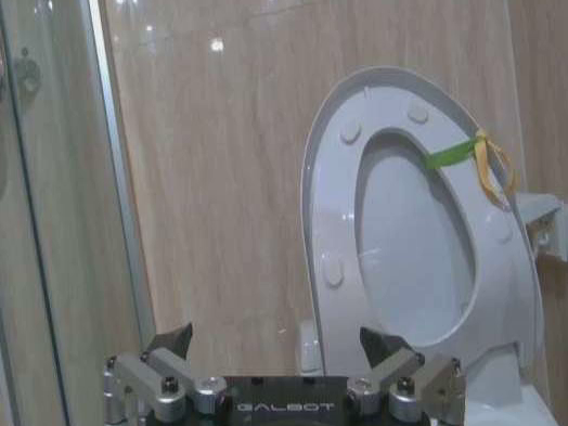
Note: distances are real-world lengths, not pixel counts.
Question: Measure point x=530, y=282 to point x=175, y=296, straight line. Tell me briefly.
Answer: ~80.1 cm

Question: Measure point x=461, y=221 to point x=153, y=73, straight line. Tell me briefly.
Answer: ~80.1 cm

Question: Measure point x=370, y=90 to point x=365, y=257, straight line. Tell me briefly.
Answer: ~25.5 cm

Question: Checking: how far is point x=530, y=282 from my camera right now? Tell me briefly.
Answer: It's roughly 62.7 cm from the lens.

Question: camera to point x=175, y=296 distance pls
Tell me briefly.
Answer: Depth: 95.3 cm.

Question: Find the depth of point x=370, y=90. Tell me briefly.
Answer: Approximately 73.2 cm.

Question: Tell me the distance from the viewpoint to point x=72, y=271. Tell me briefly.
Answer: Close to 68.6 cm.

